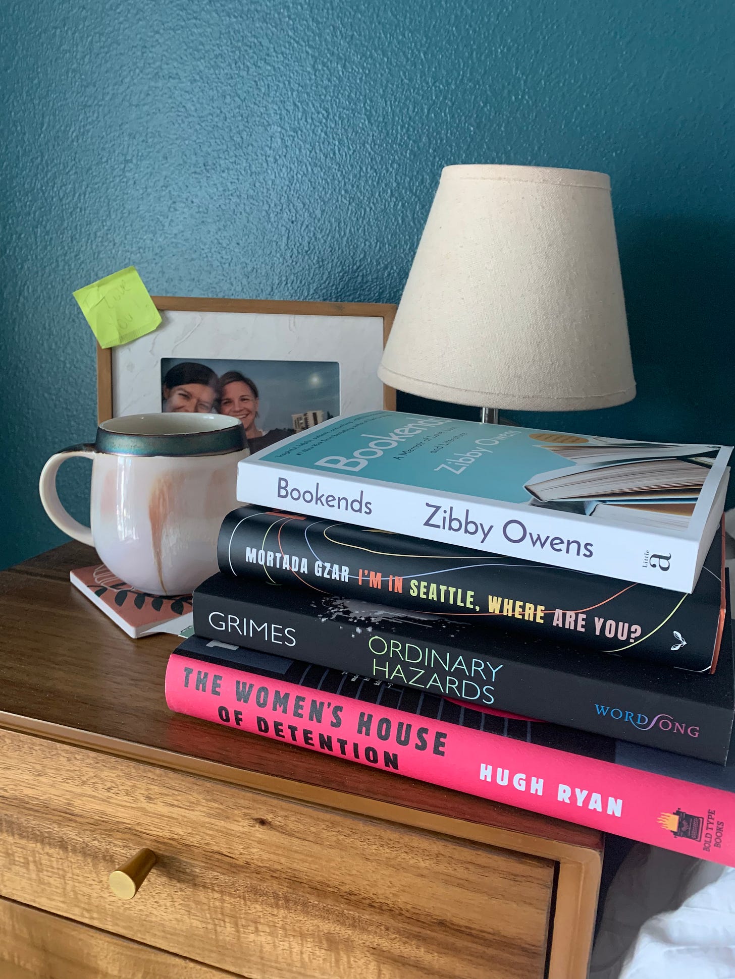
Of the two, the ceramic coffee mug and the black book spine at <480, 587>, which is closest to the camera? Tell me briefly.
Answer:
Going with the black book spine.
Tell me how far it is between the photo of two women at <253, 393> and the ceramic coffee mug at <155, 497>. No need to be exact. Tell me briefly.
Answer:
About 19 centimeters.
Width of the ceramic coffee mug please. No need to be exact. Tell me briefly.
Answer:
About 11 centimeters, judging by the image.
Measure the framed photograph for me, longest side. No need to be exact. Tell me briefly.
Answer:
About 21 centimeters, I think.
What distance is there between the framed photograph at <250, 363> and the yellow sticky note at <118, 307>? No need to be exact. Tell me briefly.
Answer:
About 11 centimeters apart.
